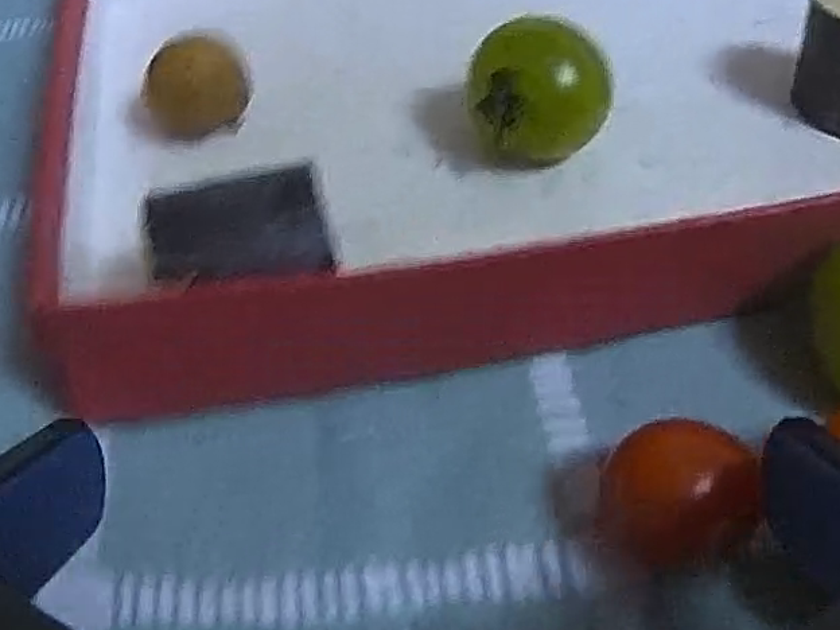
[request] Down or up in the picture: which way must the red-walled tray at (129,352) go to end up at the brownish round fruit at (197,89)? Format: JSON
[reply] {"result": "up"}
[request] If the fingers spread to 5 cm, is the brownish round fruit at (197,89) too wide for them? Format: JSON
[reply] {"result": false}
